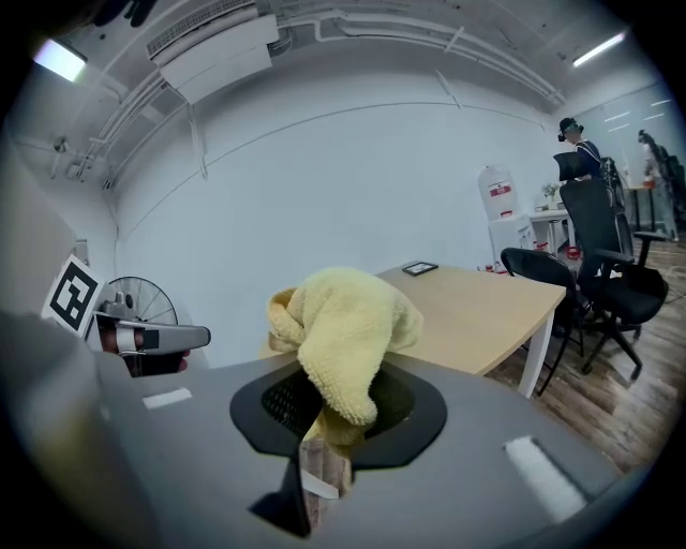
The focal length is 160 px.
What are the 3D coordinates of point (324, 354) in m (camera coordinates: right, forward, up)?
(-0.009, 0.071, -0.040)

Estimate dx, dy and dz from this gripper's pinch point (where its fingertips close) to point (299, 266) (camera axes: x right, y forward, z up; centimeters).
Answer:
(-32.6, 107.9, 7.7)

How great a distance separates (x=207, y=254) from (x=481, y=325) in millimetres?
1698

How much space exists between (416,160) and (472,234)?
841 millimetres

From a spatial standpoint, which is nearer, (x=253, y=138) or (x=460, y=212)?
(x=253, y=138)

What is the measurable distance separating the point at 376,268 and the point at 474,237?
3.324 ft

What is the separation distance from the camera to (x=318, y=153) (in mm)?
1100

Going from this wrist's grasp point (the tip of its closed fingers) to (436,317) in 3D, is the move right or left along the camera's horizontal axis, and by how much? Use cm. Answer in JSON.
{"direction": "right", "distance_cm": 27.9}

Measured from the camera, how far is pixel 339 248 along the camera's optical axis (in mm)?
1197

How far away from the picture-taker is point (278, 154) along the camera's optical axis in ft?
3.529

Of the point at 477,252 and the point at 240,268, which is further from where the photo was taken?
the point at 477,252

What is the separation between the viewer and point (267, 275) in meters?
1.170

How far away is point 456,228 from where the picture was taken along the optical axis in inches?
49.24

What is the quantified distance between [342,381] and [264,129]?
171.9cm

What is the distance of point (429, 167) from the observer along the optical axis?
1.177 m

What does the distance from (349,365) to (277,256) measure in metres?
1.213

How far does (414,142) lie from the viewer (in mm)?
1141

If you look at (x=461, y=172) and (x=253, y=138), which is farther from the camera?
(x=461, y=172)

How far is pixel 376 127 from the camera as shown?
1102mm

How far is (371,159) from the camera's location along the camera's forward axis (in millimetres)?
1136

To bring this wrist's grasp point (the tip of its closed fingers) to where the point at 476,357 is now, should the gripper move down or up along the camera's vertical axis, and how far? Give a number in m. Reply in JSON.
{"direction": "down", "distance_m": 0.120}

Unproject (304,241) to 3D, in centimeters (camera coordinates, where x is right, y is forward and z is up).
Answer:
(-28.9, 116.9, 20.6)

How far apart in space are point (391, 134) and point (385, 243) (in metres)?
0.966

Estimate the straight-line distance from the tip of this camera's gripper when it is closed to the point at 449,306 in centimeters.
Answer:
49.7

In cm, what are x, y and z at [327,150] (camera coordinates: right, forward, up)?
(-13.0, 110.1, 93.4)
